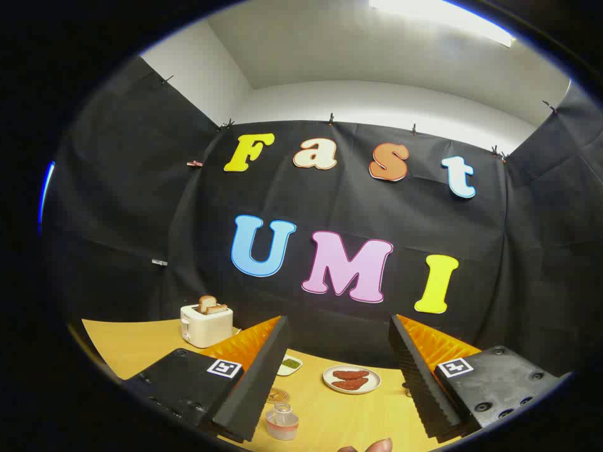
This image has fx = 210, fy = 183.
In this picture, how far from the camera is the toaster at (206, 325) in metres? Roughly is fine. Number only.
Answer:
0.60
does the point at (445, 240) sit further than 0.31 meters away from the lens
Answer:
Yes.
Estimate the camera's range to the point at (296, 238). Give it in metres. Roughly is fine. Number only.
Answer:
0.90
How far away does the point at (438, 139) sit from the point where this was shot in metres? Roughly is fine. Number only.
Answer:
0.90
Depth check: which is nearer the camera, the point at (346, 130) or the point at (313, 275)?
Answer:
point at (313, 275)
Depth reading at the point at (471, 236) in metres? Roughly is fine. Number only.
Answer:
0.70
